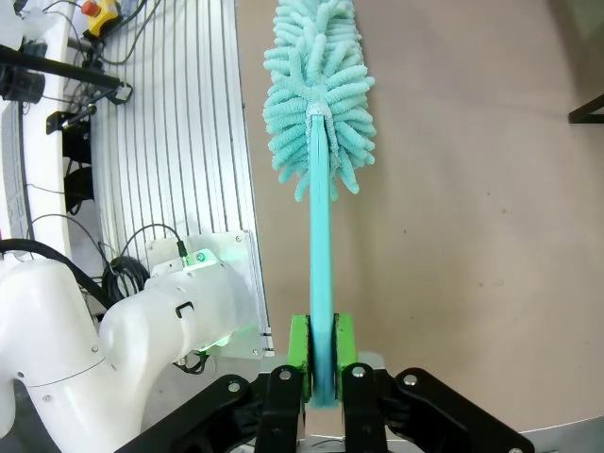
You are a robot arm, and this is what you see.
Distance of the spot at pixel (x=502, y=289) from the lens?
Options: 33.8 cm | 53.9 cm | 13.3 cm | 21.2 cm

33.8 cm

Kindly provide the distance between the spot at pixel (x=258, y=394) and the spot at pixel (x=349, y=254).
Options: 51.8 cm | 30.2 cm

30.2 cm

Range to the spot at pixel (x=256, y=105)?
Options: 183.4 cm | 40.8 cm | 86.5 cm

40.8 cm

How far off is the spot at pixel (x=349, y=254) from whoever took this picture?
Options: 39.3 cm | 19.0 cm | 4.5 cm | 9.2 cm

39.3 cm

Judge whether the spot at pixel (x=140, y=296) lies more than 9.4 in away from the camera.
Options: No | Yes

Yes

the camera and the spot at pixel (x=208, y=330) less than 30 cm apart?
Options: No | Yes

No

